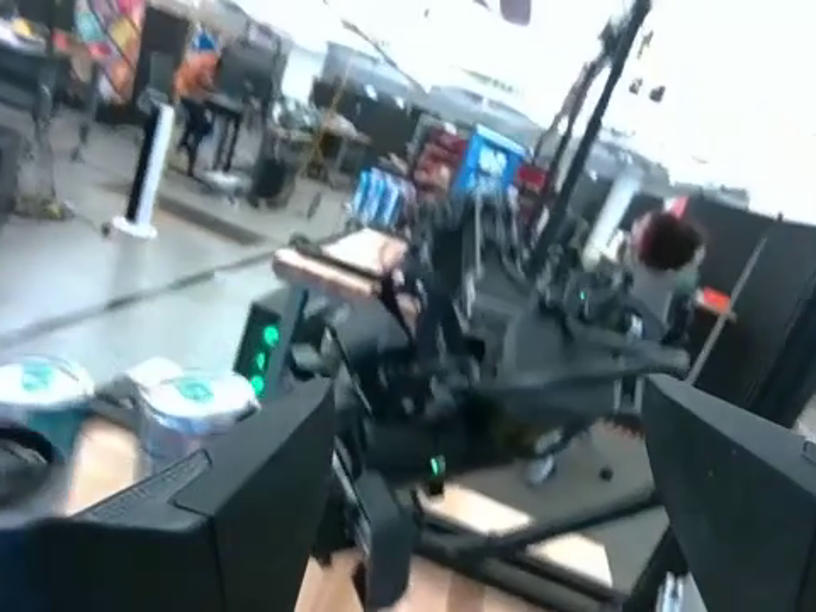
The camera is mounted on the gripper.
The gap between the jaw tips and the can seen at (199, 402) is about 8.3 inches.
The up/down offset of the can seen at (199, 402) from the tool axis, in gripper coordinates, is 3.2 inches down.
